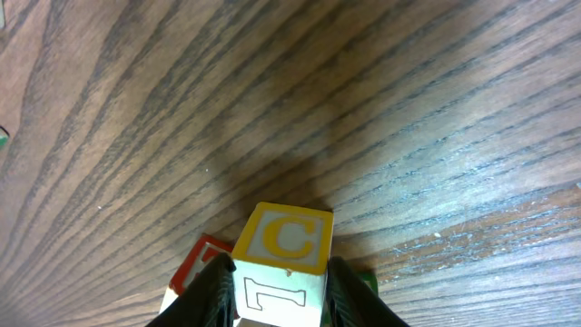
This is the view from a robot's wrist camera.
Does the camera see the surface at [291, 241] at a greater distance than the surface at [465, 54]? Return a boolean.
true
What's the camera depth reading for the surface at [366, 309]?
62mm
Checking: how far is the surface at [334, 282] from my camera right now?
80mm
